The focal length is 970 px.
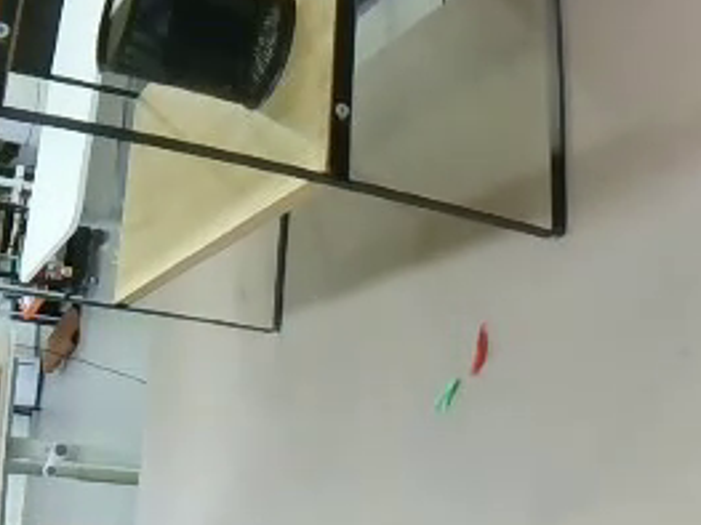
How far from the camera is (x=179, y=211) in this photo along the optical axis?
2.306ft

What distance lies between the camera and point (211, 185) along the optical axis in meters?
0.65

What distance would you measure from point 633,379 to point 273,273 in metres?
0.50

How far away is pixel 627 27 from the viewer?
54.5cm

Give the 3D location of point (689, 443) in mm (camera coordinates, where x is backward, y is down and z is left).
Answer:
(-453, 88, -169)

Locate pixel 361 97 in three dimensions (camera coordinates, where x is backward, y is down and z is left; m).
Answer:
(-0.835, -0.145, -0.010)

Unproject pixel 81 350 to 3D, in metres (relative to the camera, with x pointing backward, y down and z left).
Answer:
(-4.704, 0.431, 1.357)

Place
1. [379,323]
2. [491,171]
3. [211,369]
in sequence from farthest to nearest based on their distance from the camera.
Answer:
[211,369]
[379,323]
[491,171]

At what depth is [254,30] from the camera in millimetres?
561

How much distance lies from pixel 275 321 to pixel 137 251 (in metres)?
0.17

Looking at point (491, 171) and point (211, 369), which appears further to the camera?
point (211, 369)

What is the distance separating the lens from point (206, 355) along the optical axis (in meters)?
1.06

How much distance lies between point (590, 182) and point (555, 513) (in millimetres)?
194

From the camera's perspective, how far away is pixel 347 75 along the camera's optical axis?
510 millimetres

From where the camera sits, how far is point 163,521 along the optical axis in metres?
1.10

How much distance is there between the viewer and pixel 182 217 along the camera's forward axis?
69.3cm

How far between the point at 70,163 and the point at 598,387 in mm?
1816

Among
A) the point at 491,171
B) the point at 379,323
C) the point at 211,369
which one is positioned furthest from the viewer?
the point at 211,369

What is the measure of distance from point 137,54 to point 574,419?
32.8 cm

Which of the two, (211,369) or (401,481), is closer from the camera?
(401,481)

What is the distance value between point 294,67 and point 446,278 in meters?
0.20

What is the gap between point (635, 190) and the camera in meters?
0.52
